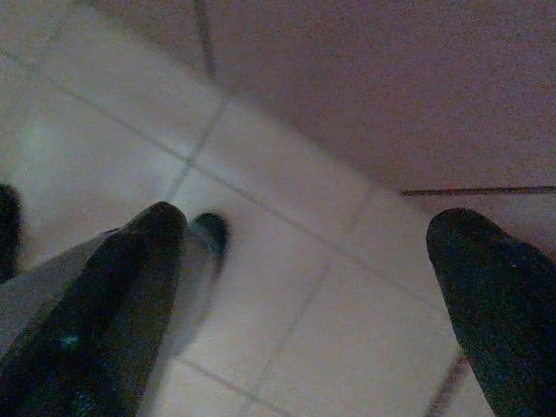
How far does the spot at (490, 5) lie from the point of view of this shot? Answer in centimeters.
Around 16.5 cm.
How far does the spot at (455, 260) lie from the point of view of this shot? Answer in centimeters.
Around 8.6 cm.
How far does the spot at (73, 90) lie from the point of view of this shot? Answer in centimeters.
Around 56.9 cm.
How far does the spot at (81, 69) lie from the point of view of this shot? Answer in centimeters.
Around 56.7 cm.
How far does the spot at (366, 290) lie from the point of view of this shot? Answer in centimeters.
Around 62.7 cm.
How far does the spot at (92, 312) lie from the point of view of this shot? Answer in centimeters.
Around 5.9 cm.
